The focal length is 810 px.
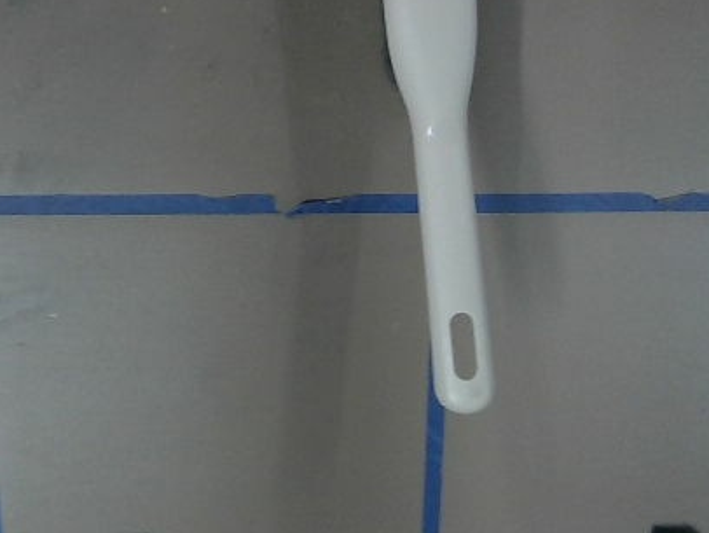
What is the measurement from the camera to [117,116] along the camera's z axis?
0.38m

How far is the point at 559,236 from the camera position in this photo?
1.362ft

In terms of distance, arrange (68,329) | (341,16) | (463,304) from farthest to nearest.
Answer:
(68,329), (341,16), (463,304)

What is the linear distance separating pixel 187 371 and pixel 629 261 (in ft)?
0.77

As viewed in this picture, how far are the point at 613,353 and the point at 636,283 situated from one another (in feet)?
0.13

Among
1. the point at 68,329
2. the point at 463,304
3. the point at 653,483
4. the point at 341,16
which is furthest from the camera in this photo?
the point at 653,483

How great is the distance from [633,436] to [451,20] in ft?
0.83

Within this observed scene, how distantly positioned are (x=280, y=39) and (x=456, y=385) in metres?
0.18

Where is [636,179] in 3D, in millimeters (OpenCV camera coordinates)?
(142, -44, 411)

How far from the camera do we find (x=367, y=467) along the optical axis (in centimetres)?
44.0

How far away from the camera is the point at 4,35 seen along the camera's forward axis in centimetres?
36.9

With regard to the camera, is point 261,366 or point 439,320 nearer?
point 439,320

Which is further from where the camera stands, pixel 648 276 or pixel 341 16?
pixel 648 276

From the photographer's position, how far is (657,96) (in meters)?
0.40

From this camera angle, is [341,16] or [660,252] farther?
[660,252]

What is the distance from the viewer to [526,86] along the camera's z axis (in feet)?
1.29

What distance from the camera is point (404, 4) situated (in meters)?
0.33

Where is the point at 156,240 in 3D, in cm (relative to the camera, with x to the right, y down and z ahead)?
(-9.8, -1.3, 39.9)

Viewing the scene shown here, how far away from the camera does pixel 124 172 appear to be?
38.9 centimetres

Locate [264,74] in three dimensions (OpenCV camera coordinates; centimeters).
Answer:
(-4.3, -9.1, 38.3)

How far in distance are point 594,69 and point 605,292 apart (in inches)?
4.51

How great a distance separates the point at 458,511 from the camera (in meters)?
0.45

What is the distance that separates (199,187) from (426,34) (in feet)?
0.44
